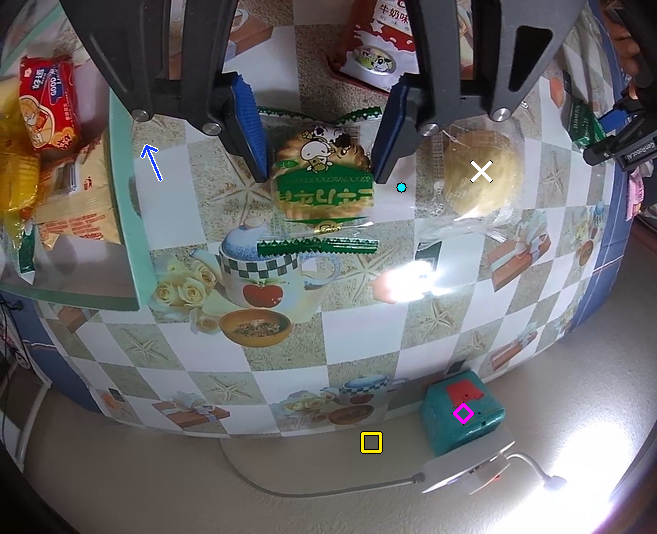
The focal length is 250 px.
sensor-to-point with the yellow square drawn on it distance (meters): 0.247
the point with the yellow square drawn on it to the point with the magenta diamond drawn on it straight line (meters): 0.126
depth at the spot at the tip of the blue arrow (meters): 0.116
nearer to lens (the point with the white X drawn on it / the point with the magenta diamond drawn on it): point with the white X drawn on it
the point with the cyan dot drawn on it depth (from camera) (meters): 0.148
